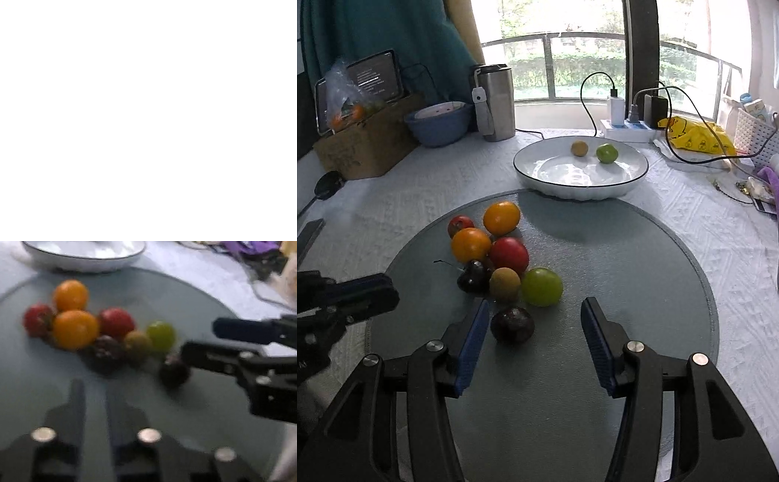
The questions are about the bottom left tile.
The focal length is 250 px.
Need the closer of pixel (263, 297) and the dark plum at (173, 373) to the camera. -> The dark plum at (173, 373).
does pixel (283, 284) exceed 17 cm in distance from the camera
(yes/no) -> Yes.
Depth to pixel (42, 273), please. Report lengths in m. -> Approx. 0.256 m.
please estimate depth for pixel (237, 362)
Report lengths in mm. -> Approx. 141 mm.
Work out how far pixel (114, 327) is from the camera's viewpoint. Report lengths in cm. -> Approx. 20.0 cm.
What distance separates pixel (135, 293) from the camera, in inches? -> Approx. 11.1 in.
